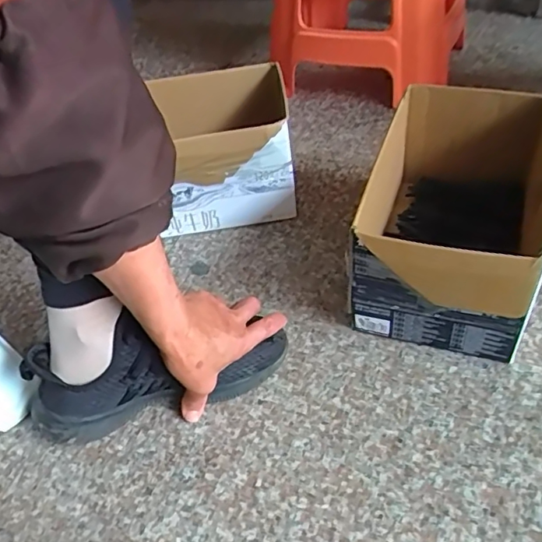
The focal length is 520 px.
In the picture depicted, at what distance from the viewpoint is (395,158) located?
714 mm

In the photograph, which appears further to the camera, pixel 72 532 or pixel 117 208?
pixel 72 532

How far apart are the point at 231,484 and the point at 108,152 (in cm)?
30.1

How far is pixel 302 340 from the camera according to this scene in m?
0.557

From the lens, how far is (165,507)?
44.6cm

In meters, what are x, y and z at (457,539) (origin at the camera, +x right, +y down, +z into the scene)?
(0.146, 0.210, 0.396)

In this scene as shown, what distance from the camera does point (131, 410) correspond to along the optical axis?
49.3cm

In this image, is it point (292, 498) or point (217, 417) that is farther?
point (217, 417)

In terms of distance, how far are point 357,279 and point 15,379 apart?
1.151 feet

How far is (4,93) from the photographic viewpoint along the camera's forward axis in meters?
0.248

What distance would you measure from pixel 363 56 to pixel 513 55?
303mm

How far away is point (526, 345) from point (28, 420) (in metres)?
0.500

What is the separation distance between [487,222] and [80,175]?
1.540 feet

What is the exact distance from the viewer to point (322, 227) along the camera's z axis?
0.690 metres

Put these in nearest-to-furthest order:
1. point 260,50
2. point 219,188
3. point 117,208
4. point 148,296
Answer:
point 117,208 < point 148,296 < point 219,188 < point 260,50

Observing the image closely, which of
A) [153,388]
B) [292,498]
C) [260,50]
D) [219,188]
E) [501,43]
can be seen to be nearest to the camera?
[292,498]

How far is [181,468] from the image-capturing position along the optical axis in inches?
18.55

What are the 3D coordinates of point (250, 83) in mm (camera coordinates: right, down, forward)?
(-30, -275, 783)

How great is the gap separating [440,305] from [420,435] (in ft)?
0.393

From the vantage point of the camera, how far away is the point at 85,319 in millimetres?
445

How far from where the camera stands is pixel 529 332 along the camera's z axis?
52.2 centimetres

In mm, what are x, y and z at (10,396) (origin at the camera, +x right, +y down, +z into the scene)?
(-253, 123, 514)

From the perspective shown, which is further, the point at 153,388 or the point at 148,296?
the point at 153,388
